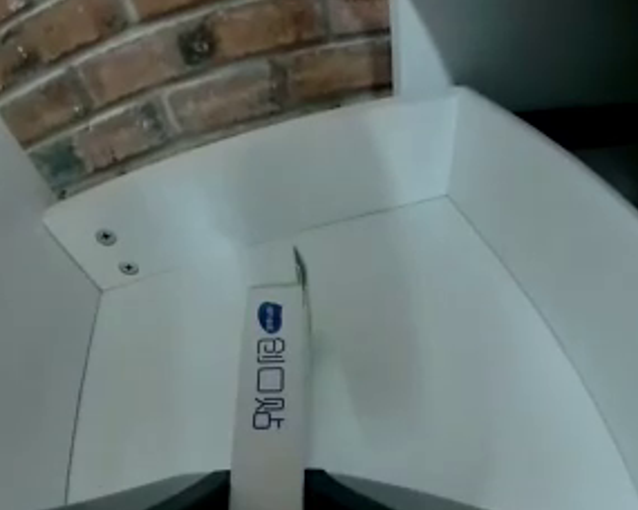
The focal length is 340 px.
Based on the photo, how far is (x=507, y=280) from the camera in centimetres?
19.8

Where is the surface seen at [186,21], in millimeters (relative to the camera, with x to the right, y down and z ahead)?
(-109, -213, 264)

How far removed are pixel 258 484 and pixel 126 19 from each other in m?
0.35

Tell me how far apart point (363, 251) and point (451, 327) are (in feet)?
0.25

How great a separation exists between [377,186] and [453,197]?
0.06 meters

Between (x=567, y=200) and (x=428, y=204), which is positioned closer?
(x=567, y=200)

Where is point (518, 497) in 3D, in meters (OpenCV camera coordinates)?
(0.096, 0.106, 0.123)

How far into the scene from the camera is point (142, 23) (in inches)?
9.91

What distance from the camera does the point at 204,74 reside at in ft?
0.98

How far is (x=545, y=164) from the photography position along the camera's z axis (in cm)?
16.7

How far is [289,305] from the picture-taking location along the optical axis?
119mm

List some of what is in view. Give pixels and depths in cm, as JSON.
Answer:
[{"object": "drawer", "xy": [388, 307], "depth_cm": 20.3}]

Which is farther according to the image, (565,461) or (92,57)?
(92,57)

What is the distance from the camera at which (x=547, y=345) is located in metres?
0.17

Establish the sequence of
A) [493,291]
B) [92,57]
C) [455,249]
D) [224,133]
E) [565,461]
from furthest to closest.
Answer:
[224,133] > [92,57] > [455,249] > [493,291] > [565,461]

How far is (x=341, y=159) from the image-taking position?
21.7 centimetres

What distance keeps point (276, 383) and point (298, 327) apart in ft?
0.07

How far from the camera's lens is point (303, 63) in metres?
0.32
